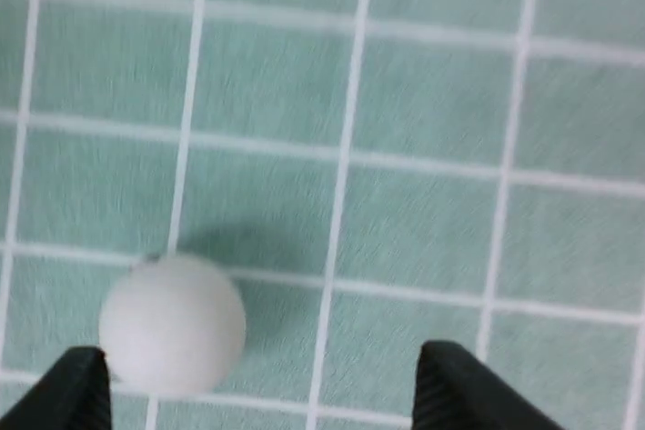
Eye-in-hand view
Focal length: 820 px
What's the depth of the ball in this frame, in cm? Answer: Estimated at 21.8 cm.
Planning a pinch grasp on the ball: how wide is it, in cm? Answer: Somewhere near 4.1 cm.
